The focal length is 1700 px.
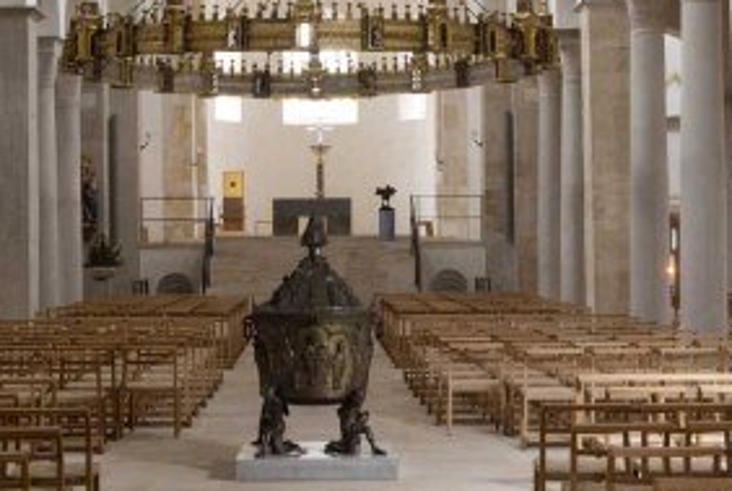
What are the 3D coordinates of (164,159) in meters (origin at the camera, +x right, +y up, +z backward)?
(-4.78, 2.03, -40.23)

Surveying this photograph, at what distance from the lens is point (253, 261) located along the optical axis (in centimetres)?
3579

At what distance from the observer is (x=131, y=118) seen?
34.6 metres

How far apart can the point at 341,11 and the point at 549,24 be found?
84.9 ft

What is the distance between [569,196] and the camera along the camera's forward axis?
28369mm

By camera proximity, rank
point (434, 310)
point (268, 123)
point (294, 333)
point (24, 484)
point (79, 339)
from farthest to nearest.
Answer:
1. point (268, 123)
2. point (434, 310)
3. point (79, 339)
4. point (294, 333)
5. point (24, 484)

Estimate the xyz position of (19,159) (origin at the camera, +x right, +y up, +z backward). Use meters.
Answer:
(-5.25, 1.30, -25.51)

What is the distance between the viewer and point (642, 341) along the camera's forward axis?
15976 millimetres

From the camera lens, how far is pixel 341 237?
3758 centimetres

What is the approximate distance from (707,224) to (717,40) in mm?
2131

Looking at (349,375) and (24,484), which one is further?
(349,375)

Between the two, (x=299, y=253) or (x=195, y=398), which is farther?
(x=299, y=253)

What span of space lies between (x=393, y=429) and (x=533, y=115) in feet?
60.6

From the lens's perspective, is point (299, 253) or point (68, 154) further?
point (299, 253)

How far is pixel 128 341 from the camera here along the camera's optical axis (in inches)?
647

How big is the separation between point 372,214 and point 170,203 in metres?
8.88

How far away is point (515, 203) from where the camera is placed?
112 feet

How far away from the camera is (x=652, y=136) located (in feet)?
75.0

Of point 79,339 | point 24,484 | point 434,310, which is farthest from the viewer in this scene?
point 434,310

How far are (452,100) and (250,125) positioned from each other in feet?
28.9

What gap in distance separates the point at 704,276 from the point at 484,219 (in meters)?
15.5

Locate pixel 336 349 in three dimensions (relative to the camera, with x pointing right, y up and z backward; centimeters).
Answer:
(-21, -72, -1171)

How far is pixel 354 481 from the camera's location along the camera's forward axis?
39.1ft
